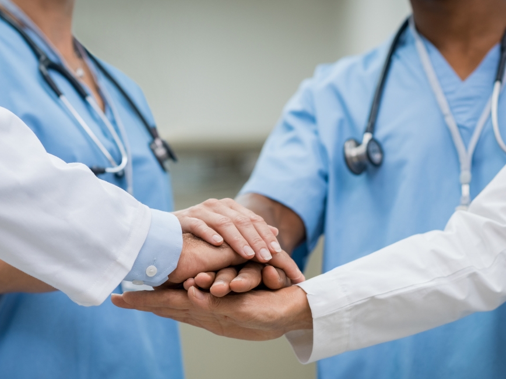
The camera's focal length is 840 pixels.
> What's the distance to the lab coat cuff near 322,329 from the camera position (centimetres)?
~95.8 centimetres
